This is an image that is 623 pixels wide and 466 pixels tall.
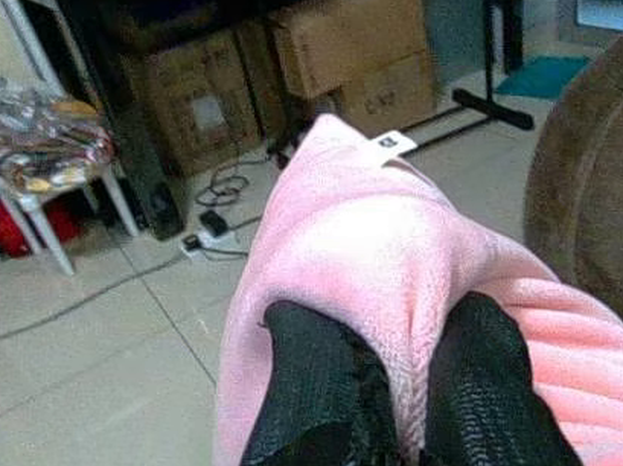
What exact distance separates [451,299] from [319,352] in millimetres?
19

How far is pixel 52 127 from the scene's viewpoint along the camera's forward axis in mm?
1472

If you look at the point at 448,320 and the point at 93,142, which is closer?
the point at 448,320

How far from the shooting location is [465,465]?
0.193 ft

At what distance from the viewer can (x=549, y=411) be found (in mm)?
64

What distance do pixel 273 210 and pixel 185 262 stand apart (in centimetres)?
145.7

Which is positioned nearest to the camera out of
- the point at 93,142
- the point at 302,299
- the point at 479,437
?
the point at 479,437

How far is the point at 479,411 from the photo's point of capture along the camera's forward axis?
0.06 m

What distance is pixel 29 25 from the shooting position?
166.4 centimetres

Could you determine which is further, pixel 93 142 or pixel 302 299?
pixel 93 142

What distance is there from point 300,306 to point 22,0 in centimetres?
184.6

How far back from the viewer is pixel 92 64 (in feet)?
4.75

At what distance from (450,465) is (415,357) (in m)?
0.01

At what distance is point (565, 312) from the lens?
0.430ft

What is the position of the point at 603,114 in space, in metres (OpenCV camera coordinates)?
(0.268, -0.108, 0.556)

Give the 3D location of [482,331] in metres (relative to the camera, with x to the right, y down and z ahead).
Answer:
(0.021, 0.012, 0.073)

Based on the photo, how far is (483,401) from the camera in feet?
0.21

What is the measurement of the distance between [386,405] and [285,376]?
0.01 m

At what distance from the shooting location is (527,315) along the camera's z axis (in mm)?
127

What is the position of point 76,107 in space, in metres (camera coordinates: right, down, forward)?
(-0.579, -0.309, 1.572)

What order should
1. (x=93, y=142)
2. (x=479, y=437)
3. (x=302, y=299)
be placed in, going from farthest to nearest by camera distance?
(x=93, y=142)
(x=302, y=299)
(x=479, y=437)

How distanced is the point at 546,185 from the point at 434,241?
55.8cm

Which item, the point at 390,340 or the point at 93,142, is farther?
the point at 93,142
